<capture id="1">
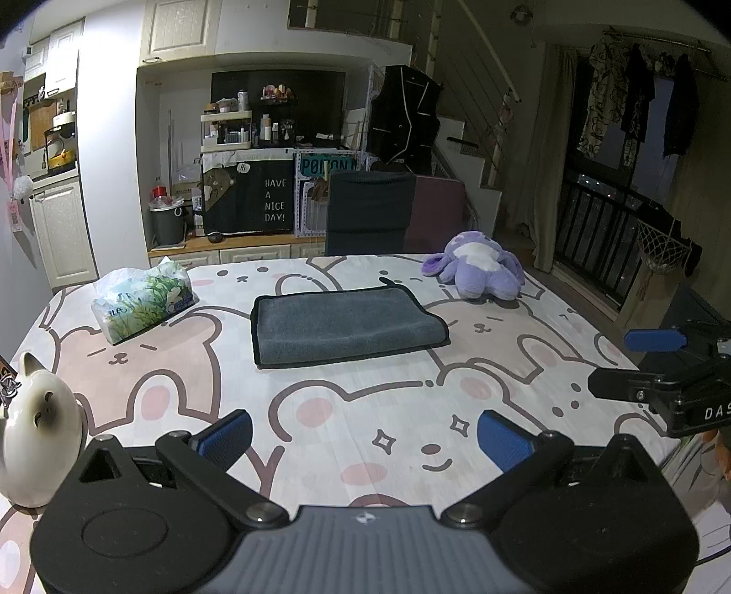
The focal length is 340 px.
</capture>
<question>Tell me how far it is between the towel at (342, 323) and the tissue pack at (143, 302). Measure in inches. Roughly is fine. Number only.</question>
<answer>13</answer>
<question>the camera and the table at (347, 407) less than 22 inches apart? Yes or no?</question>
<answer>Yes.</answer>
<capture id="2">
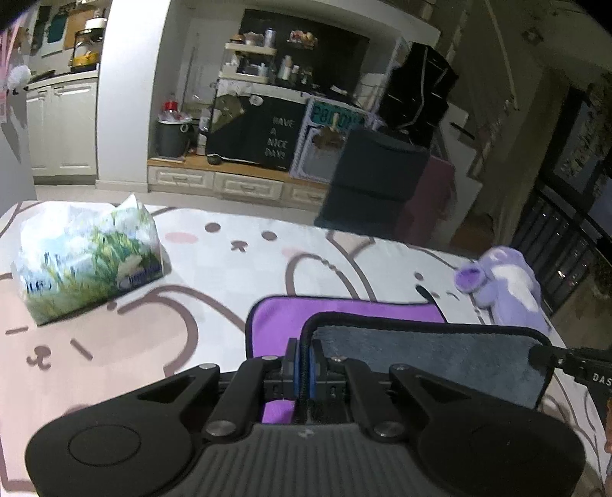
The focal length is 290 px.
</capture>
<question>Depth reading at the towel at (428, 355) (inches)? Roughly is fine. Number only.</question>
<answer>8</answer>
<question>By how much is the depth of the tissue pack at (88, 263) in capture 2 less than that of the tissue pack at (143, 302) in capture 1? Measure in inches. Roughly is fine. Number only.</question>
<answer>10</answer>
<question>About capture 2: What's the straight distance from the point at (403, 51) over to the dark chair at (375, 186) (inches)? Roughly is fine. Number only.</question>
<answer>45</answer>
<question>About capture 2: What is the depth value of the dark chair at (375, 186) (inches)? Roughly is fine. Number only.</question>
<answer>43</answer>
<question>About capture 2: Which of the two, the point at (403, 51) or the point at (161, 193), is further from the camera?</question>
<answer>point at (161, 193)</answer>
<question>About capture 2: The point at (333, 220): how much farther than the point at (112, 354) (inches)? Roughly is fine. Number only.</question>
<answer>38</answer>
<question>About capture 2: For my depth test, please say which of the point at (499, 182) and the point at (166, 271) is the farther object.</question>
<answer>point at (499, 182)</answer>
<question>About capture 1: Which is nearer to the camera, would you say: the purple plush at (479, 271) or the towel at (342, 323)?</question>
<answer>towel</answer>
